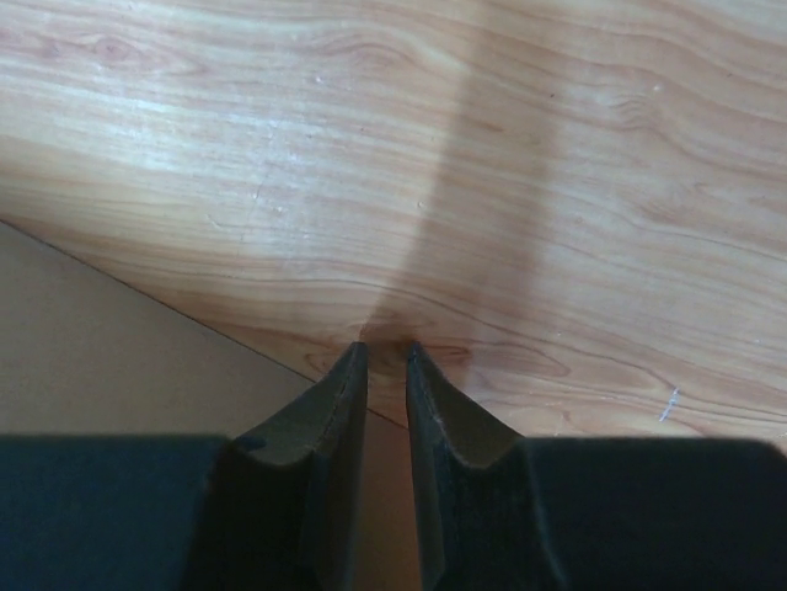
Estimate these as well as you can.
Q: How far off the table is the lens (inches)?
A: approx. 4.6 inches
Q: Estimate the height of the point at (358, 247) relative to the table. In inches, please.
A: approx. 0.0 inches
